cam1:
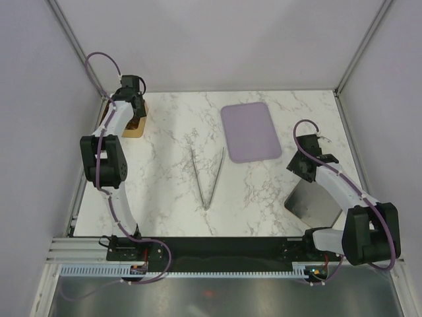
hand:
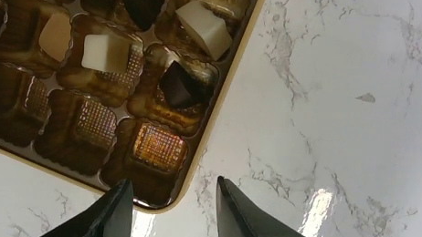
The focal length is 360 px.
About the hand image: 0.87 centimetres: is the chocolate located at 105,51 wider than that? yes
